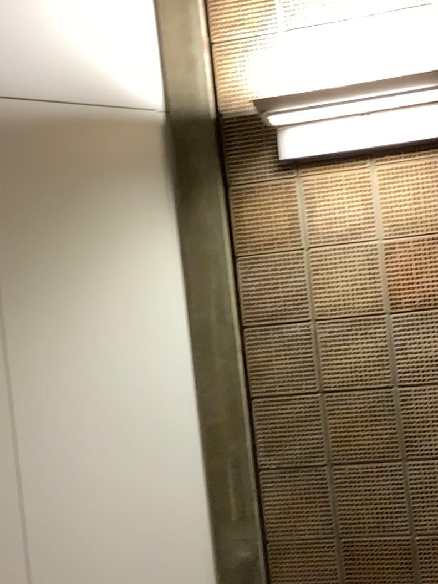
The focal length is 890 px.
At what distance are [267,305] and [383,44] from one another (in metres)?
0.97

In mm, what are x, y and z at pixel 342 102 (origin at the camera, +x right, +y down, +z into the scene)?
(404, -621, 2894)

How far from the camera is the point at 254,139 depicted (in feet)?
10.2

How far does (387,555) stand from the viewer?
3.01 m

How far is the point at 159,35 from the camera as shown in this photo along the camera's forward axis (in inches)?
123

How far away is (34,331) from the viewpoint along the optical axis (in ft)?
9.04

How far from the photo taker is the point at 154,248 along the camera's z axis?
3061 mm

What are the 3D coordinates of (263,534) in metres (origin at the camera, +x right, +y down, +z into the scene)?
(0.16, 0.86, 3.12)

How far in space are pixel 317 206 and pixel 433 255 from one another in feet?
1.42

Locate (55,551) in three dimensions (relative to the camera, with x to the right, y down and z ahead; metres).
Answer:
(-0.50, 0.80, 2.74)

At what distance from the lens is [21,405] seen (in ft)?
8.88

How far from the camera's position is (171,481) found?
305cm

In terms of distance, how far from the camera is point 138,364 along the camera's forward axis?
2.99 metres

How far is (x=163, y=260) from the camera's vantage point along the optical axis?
3.08m

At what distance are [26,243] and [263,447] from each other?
108 centimetres
